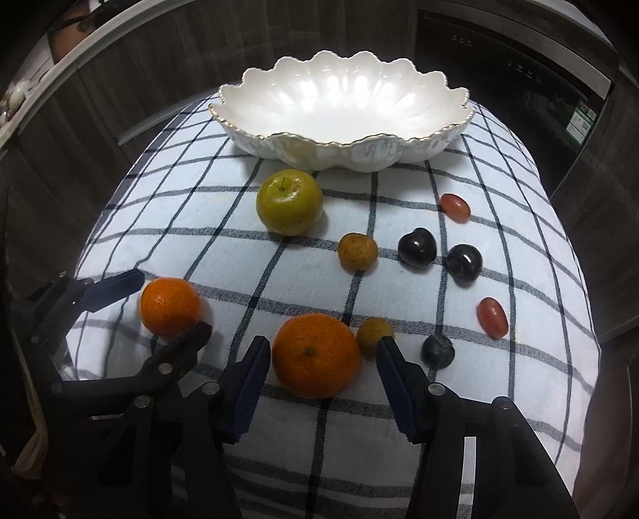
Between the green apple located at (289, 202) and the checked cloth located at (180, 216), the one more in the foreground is the green apple.
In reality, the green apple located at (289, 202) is 5 cm wide.
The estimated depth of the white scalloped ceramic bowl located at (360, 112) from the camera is 27 cm.
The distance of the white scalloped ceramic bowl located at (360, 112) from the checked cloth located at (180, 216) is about 25 cm.
